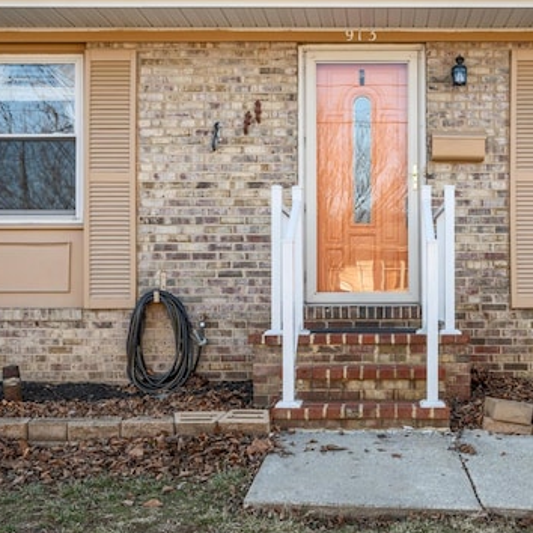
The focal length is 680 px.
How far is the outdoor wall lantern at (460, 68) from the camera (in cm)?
536.7
